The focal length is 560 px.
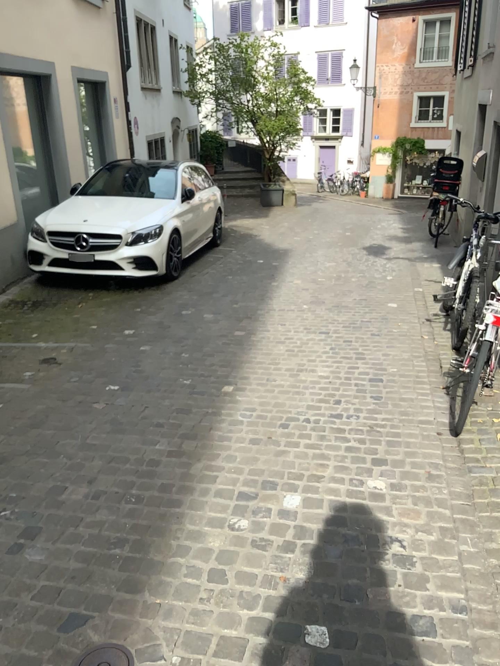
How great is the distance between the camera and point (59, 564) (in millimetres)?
2174

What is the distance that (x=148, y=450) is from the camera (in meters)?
3.02

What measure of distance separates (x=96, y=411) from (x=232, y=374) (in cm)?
100

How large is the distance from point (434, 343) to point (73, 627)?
3.45m

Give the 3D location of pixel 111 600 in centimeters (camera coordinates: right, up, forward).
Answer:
(-49, -99, 200)

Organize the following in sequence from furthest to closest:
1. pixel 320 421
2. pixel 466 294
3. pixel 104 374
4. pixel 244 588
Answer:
pixel 466 294 > pixel 104 374 > pixel 320 421 > pixel 244 588

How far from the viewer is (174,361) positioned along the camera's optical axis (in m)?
4.28

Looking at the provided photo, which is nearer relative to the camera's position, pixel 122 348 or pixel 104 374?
pixel 104 374

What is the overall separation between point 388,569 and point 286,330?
2.87 meters

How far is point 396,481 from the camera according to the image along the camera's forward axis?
106 inches

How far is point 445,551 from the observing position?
2.22 meters

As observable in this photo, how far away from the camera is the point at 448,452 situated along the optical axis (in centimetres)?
295

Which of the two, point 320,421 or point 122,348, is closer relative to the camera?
point 320,421

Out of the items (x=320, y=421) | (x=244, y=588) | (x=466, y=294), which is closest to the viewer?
(x=244, y=588)

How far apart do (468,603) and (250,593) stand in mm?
775

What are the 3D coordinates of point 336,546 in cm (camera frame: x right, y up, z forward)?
(35, -89, 226)

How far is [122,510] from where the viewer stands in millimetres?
2508

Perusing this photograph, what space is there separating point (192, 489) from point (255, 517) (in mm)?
370

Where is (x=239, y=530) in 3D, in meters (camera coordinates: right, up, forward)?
(-0.04, -0.87, 2.36)

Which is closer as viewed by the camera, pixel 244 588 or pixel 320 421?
pixel 244 588

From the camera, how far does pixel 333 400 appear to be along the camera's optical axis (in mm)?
3570

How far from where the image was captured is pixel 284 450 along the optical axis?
9.85ft

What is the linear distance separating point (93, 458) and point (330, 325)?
102 inches
